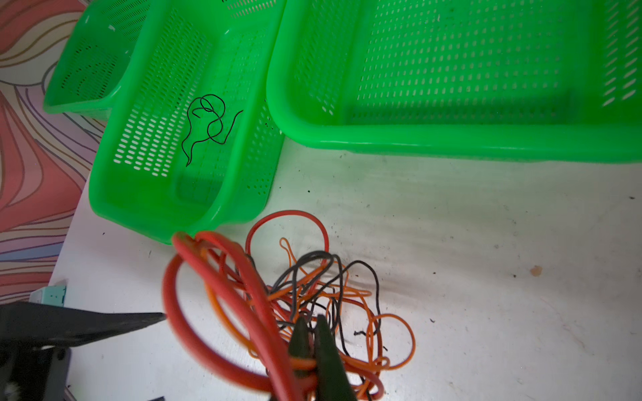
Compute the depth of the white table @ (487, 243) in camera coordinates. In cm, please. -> 18.0 cm
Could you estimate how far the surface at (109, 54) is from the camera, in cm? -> 57.1 cm
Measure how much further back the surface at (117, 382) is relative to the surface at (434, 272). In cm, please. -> 13.6 cm
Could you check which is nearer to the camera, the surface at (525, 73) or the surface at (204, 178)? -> the surface at (525, 73)
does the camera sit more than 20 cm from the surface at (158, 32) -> yes
